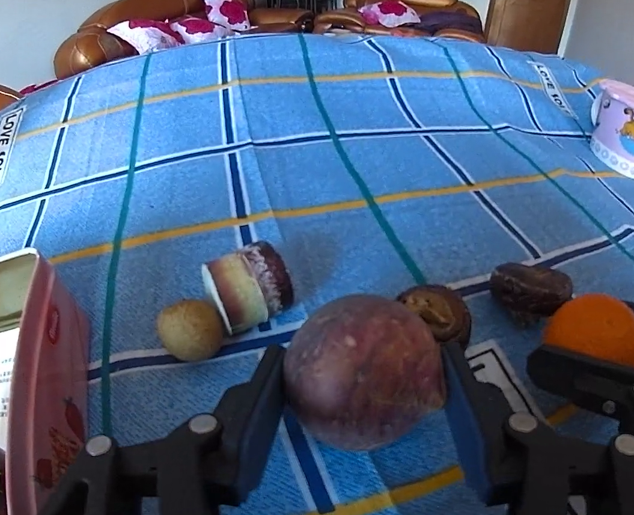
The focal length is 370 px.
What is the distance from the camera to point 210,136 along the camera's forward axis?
10.41 inches

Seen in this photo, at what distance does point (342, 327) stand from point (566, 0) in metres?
4.633

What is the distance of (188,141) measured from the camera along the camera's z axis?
259 millimetres

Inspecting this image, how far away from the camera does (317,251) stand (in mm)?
193

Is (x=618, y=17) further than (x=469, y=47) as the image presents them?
Yes

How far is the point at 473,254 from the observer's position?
192 millimetres

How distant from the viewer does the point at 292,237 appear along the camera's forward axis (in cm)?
20.0

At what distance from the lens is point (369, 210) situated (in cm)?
21.8

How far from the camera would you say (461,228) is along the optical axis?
207mm

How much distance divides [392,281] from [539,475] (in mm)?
129

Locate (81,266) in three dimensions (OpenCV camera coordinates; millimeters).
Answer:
(-139, 5, 183)

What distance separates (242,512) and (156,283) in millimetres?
117

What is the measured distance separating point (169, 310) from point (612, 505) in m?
0.154

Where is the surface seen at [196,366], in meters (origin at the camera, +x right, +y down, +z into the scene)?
(-0.052, 0.045, 0.144)

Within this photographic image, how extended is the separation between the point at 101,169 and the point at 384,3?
3.483m

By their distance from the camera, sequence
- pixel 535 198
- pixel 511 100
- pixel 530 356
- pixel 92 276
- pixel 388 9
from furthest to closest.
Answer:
1. pixel 388 9
2. pixel 511 100
3. pixel 535 198
4. pixel 92 276
5. pixel 530 356

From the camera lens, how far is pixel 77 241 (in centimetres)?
19.7

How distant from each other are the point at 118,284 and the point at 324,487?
0.461 feet

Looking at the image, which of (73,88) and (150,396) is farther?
(73,88)

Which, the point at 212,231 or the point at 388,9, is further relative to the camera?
the point at 388,9

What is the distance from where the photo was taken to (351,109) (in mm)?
297

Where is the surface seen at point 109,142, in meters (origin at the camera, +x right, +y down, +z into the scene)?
(-0.172, -0.092, 0.255)

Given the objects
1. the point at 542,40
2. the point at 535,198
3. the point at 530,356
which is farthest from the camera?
the point at 542,40
